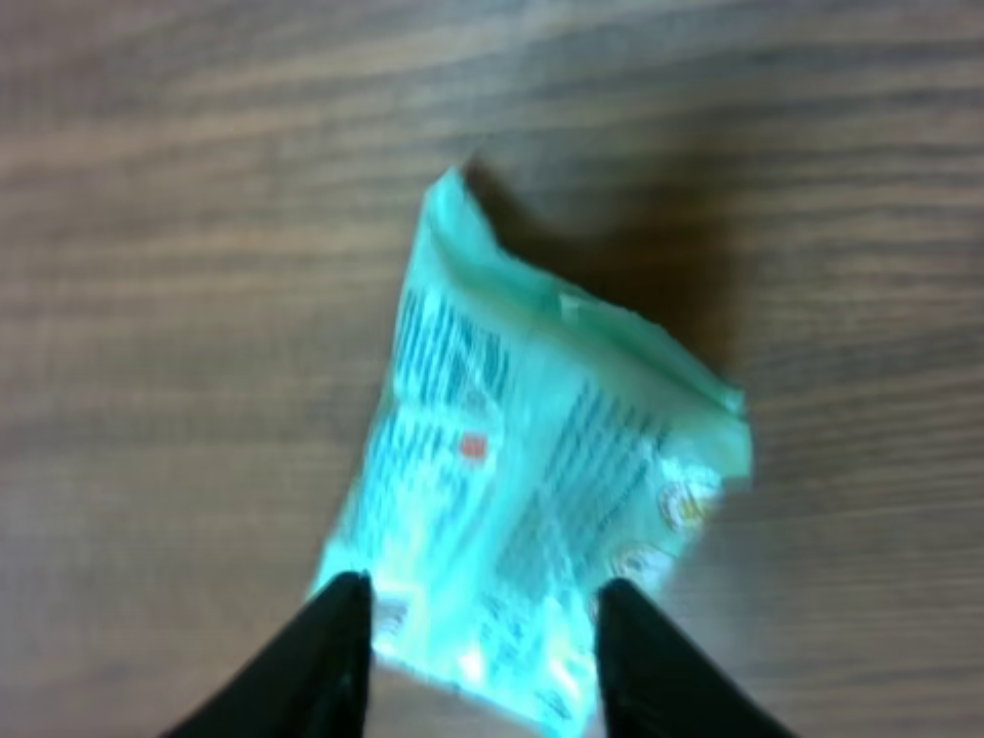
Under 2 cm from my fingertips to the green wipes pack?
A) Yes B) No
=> B
